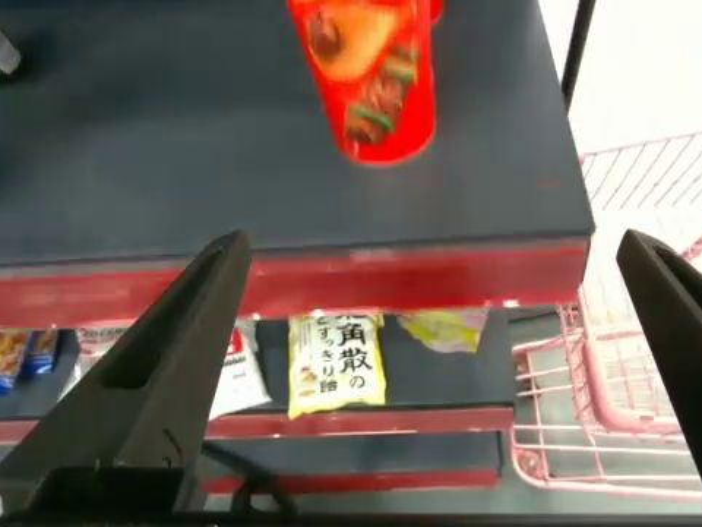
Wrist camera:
- pixel (94,237) depth (from camera): 315mm
- line length pixel (313,114) to pixel (527,378): 926mm
- pixel (527,378) z distance from camera: 1068mm
- farther from camera (pixel (392,466) vs pixel (552,224)): pixel (392,466)
- depth to pixel (313,114): 336mm
- pixel (660,305) z-depth: 96mm
- pixel (528,240) observed depth: 260mm
